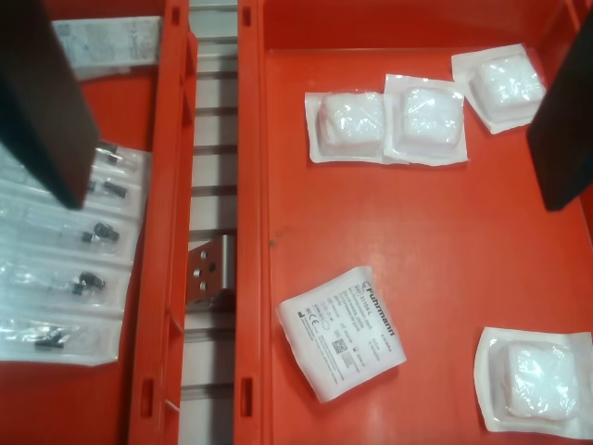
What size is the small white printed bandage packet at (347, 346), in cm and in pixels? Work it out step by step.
True size ≈ 7.0 cm
Edge pixels: (319, 285), (364, 381)
Apparent size = √((364 - 319)² + (381 - 285)²) = 106 px
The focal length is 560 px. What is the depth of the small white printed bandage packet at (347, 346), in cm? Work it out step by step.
Distance = focal length · true size / apparent size = 560 · 7.0 / 106 = 37.0 cm
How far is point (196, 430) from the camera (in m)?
0.383
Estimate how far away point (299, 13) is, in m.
0.494
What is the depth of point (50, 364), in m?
0.393
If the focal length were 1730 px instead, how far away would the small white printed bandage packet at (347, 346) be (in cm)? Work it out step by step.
Distance = focal length · true size / apparent size = 1730 · 7.0 / 106 = 114.2 cm
